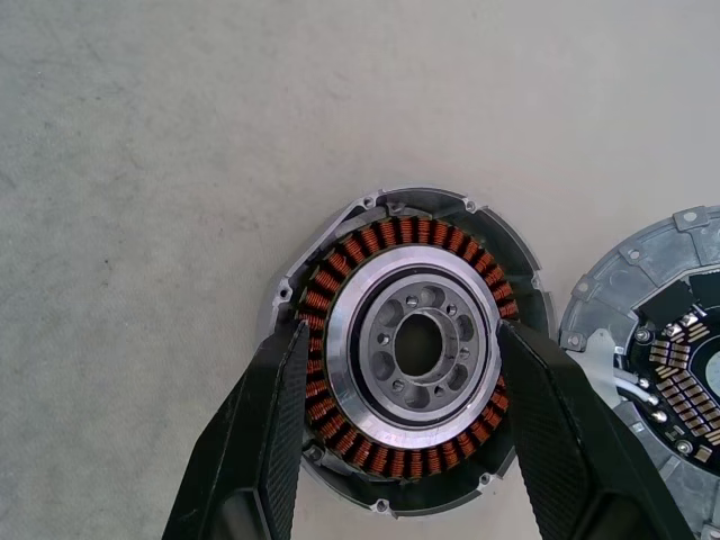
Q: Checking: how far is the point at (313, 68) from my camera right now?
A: 15.0cm
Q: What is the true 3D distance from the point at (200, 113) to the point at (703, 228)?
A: 15.1cm
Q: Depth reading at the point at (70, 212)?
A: 12.1cm
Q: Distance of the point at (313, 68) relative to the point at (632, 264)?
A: 12.0cm
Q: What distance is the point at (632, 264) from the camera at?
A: 13.0cm
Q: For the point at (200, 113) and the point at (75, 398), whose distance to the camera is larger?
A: the point at (200, 113)
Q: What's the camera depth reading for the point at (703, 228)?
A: 12.3cm
